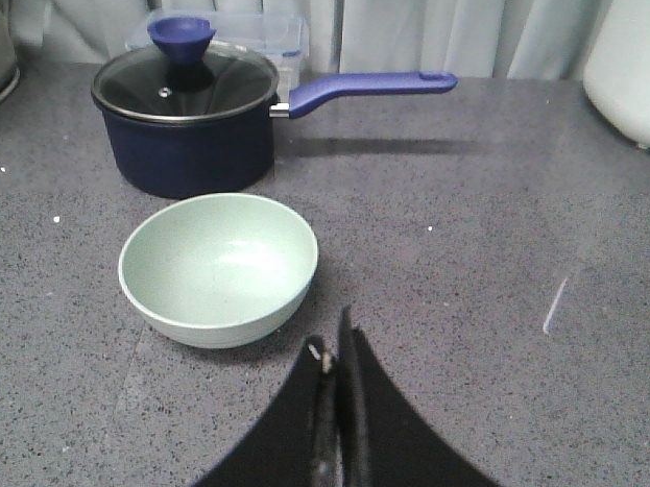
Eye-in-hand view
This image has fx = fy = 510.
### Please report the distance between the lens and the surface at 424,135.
roughly 596 mm

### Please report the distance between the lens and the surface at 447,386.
roughly 348 mm

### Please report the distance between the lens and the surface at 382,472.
roughly 65 mm

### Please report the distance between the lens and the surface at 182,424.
roughly 321 mm

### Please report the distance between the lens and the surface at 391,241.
roughly 454 mm

